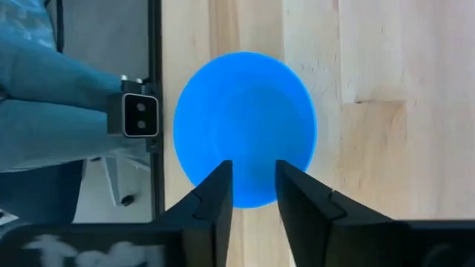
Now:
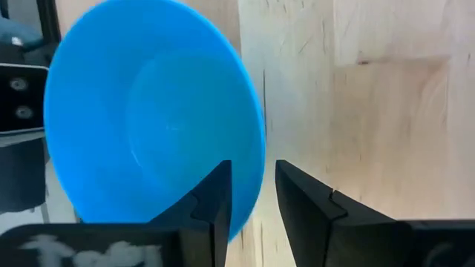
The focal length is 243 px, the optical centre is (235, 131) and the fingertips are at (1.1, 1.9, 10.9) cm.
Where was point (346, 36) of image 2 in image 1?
[349, 87]
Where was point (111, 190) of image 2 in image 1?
[203, 173]
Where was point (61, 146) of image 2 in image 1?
[179, 143]
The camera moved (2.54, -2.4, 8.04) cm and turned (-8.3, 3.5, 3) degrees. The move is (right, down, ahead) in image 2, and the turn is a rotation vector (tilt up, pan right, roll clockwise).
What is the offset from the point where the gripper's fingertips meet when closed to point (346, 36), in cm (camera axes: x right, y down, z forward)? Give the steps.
Match in image 1: (349, 87)
Lens distortion: small
Without the rotation = (349, 87) rotated by (8.3, -3.5, -3) degrees = (332, 45)
Parallax in x = 332 - 346 = -14 px
Pixels from centre = 332 - 235 = 97 px
Depth = (focal length * move right - pixels from centre * move ahead) / parallax = (243 * 2.54 - 97 * 8.04) / (-14) = (617.22 - 779.88) / (-14) = -162.66 / (-14) = 11.6 cm
Right of the camera = (x - centre x) * depth / focal length = (346 - 235) * 11.6 / 243 = 5.3 cm
Down from the camera = (y - centre y) * depth / focal length = (36 - 131) * 11.6 / 243 = -4.5 cm
Offset = (right, down, depth) - fingertips = (5.3, -4.5, 11.6) - (1.1, 1.9, 10.9) = (4.2, -6.4, 0.7) cm
Between the fingers? no
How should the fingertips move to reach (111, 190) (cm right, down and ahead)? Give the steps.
Match in image 1: (203, 173)
Lens distortion: small
Without the rotation = (203, 173) rotated by (8.3, -3.5, -3) degrees = (190, 140)
Parallax in x = 190 - 111 = 79 px
Pixels from centre = 190 - 235 = -45 px
Depth = (focal length * move right - pixels from centre * move ahead) / parallax = (243 * 2.54 - (-45) * 8.04) / 79 = (617.22 - (-361.8)) / 79 = 979.02 / 79 = 12.4 cm
Right of the camera = (x - centre x) * depth / focal length = (111 - 235) * 12.4 / 243 = -6.3 cm
Down from the camera = (y - centre y) * depth / focal length = (190 - 131) * 12.4 / 243 = 3.0 cm
Offset = (right, down, depth) - fingertips = (-6.3, 3.0, 12.4) - (1.1, 1.9, 10.9) = (-7.4, 1.1, 1.5) cm
Between the fingers? no
